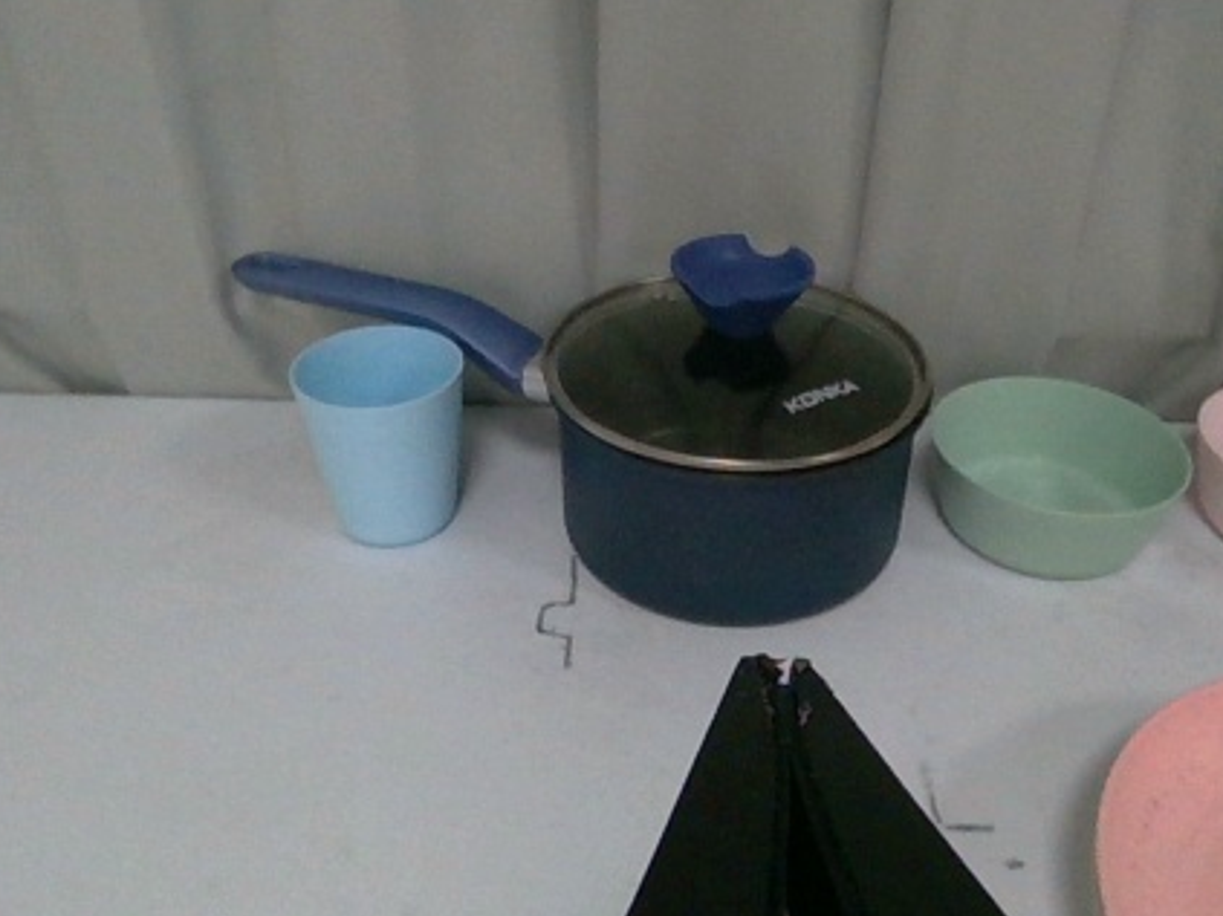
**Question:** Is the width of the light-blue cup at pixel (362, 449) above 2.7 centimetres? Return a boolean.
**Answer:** True

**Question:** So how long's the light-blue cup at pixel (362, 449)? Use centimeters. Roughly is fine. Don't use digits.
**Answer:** Ten centimetres

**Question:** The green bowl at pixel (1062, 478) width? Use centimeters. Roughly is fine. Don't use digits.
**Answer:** Twelve centimetres

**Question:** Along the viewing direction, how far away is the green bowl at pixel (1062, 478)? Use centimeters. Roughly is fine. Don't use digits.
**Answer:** Fifty-nine centimetres

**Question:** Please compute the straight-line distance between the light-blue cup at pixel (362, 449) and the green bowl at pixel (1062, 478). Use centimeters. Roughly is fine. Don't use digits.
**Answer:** Thirty-five centimetres

